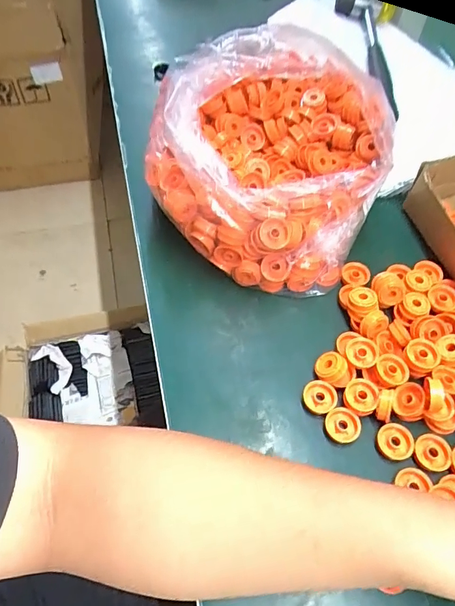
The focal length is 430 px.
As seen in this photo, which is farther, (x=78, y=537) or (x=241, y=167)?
(x=241, y=167)

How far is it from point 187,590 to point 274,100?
1.379 feet

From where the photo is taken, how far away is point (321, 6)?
57.4 centimetres

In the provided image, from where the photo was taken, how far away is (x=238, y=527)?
22.7cm

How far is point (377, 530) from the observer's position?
0.705 ft

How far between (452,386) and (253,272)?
7.13 inches

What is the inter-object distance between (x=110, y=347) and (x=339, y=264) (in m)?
0.751

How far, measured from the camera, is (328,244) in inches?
14.49

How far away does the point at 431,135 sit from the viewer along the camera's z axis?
553 millimetres

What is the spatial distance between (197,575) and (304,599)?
0.085m

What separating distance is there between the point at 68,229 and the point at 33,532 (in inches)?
50.50

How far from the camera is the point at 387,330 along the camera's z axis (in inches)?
14.15

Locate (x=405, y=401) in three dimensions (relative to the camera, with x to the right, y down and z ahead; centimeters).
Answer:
(13.4, 7.4, 32.5)

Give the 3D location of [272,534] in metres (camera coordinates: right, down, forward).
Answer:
(0.023, 0.121, 0.226)

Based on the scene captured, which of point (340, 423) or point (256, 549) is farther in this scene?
point (340, 423)

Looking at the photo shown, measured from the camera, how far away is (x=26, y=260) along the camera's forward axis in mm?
1366

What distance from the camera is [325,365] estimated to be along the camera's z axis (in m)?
0.342

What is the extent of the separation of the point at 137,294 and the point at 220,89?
3.576 feet

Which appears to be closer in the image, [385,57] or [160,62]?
[385,57]

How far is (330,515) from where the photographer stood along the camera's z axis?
8.79 inches

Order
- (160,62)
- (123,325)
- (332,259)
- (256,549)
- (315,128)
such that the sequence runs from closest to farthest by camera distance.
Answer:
1. (256,549)
2. (332,259)
3. (315,128)
4. (160,62)
5. (123,325)

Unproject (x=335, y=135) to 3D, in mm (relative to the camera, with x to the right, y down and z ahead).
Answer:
(106, -166, 426)

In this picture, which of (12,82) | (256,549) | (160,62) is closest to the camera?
(256,549)
